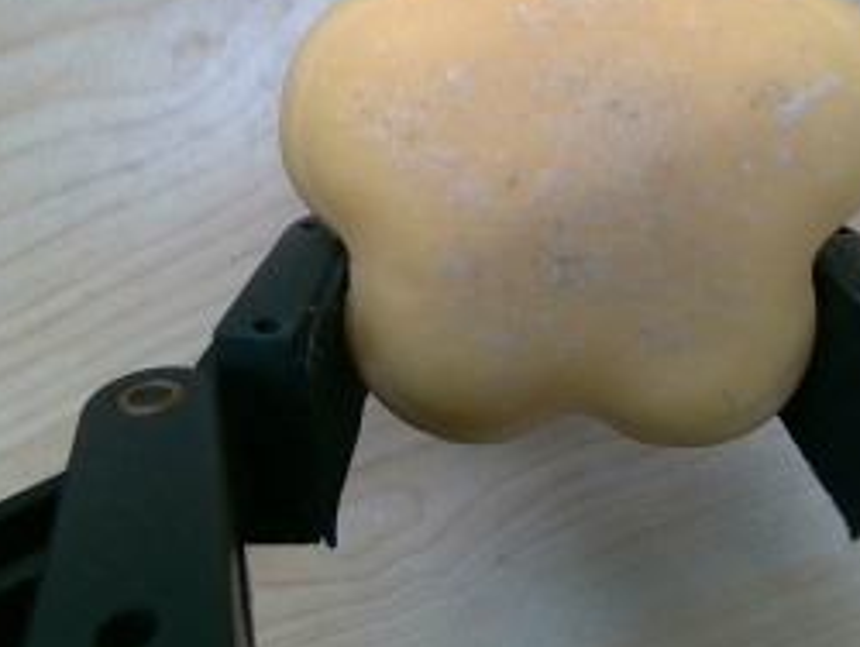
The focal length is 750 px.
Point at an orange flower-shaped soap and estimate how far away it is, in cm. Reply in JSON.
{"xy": [593, 118], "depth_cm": 6.8}
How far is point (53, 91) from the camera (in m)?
0.146
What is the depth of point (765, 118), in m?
0.068
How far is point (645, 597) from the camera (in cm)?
15.1
